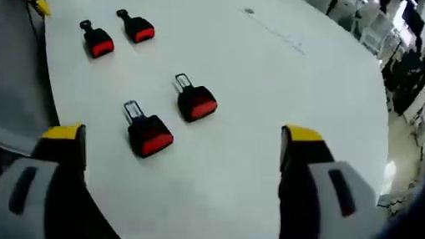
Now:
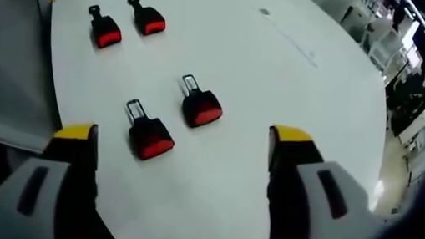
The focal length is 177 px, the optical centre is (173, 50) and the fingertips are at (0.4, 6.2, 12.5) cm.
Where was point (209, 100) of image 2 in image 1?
[203, 94]
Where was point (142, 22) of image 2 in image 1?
[132, 32]
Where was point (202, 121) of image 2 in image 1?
[198, 115]
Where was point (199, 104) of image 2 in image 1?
[193, 99]
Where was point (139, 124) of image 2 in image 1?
[137, 123]
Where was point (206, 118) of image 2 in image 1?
[202, 111]
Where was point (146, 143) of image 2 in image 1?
[146, 140]
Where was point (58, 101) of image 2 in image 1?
[56, 107]
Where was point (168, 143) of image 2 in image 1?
[167, 138]
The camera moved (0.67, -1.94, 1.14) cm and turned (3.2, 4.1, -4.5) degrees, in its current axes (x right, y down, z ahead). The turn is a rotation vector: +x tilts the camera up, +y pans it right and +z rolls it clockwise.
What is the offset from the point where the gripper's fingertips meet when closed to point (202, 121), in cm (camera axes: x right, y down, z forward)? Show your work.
Match in image 1: (198, 115)
Lens distortion: too large to triangulate
Estimated depth ≈ 23.7 cm
Right of the camera ≈ 4.1 cm
Down from the camera ≈ 10.2 cm
From the fingertips = (right, down, depth) - fingertips = (4.1, 10.2, 23.7) - (0.4, 6.2, 12.5) = (3.7, 4.0, 11.2) cm
Between the fingers? no
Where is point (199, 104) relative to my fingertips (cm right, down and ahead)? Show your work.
Match in image 1: (193, 99)
Lens distortion: too large to triangulate
Estimated depth ≈ 24.5 cm
Right of the camera ≈ 3.6 cm
Down from the camera ≈ 7.8 cm
From the fingertips = (right, down, depth) - fingertips = (3.6, 7.8, 24.5) - (0.4, 6.2, 12.5) = (3.2, 1.6, 12.0) cm
Between the fingers? no
